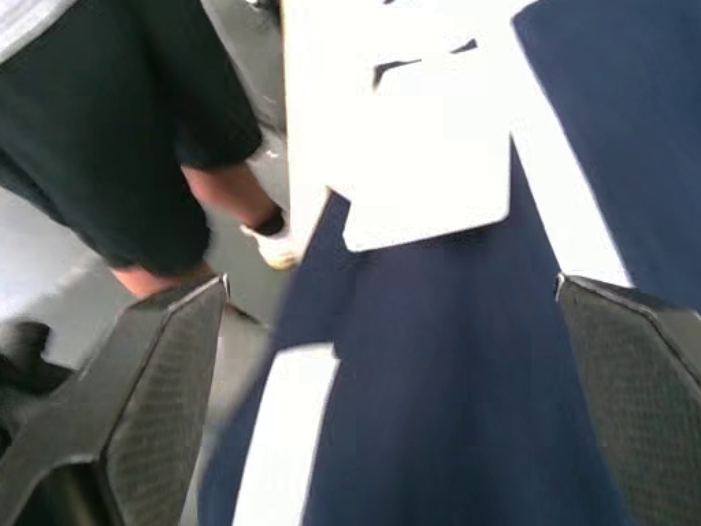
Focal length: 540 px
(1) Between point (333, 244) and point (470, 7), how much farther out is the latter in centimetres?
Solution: 4.4 cm
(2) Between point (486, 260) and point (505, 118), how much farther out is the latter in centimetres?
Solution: 3.2 cm
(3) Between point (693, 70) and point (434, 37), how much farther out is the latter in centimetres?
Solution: 8.6 cm
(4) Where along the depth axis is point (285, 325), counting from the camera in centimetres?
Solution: 19.5 cm
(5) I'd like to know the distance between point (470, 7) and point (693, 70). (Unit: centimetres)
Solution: 11.6 cm
